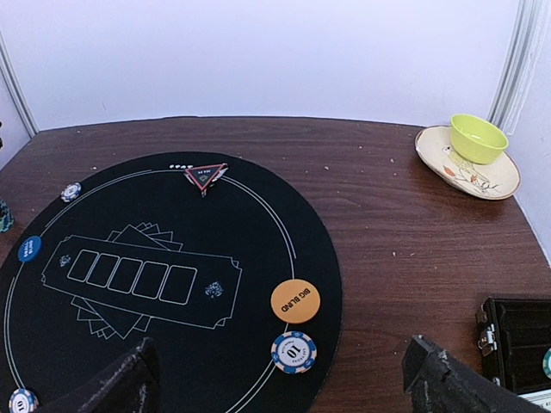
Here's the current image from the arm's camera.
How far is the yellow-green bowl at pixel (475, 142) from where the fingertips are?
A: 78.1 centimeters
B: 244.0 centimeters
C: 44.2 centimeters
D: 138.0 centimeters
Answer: C: 44.2 centimeters
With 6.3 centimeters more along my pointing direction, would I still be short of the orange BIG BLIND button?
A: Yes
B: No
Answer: A: Yes
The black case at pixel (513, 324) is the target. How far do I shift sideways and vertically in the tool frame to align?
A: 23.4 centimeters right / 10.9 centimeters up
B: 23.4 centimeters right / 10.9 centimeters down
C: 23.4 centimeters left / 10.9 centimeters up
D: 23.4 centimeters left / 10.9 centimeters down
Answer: B: 23.4 centimeters right / 10.9 centimeters down
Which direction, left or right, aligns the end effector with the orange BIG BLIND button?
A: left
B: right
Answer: B: right
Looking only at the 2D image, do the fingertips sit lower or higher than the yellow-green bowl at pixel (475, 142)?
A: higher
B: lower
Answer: B: lower
